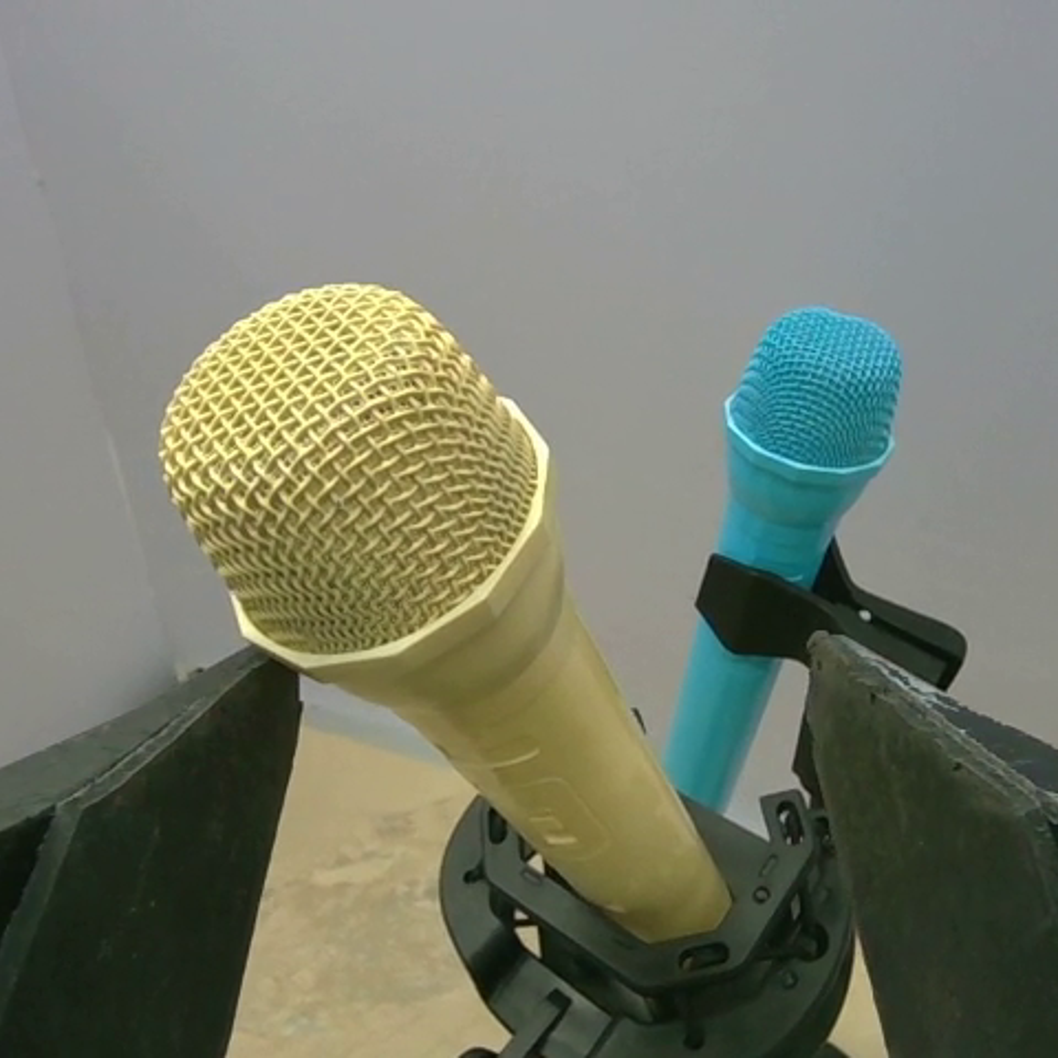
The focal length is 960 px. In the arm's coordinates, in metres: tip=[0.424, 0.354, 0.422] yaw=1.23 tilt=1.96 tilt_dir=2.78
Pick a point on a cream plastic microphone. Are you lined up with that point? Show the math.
Cream plastic microphone: at (353, 457)
Where the gripper would land if lowered straight down: (544, 727)
Error right in the image ≈ -0.016 m
Error up in the image ≈ -0.031 m (measured in the arm's xy plane; from this camera angle, the point appears above the landing spot)
Image right, in the arm's axes = (cos(yaw), sin(yaw)) = (cos(1.23), sin(1.23)) = (0.334, 0.942)
Image up, in the arm's axes = (-sin(yaw), cos(yaw)) = (-0.942, 0.334)
Move = error right × image right + error up × image up = -0.016 × (0.334, 0.942) + (-0.031) × (-0.942, 0.334) = (0.024, -0.025) m
Goal = tip + move = (0.424, 0.354) + (0.024, -0.025) = (0.448, 0.329) m
Length of the move = √(0.024² + (-0.025)²) = 0.035 m
Lined up (within 0.02 m)? 0.035 ≥ 0.02, so no
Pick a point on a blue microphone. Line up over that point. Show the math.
Blue microphone: at (814, 397)
Where the gripper would land if lowered straight down: (544, 727)
Error right in the image ≈ 0.075 m
Error up in the image ≈ 0.130 m
Image right, in the arm's axes = (cos(yaw), sin(yaw)) = (cos(1.23), sin(1.23)) = (0.334, 0.942)
Image up, in the arm's axes = (-sin(yaw), cos(yaw)) = (-0.942, 0.334)
Move = error right × image right + error up × image up = 0.075 × (0.334, 0.942) + 0.130 × (-0.942, 0.334) = (-0.097, 0.114) m
Goal = tip + move = (0.424, 0.354) + (-0.097, 0.114) = (0.327, 0.468) m
Length of the move = √((-0.097)² + 0.114²) = 0.150 m
Lined up already (within 0.02 m)? 0.150 ≥ 0.02, so no
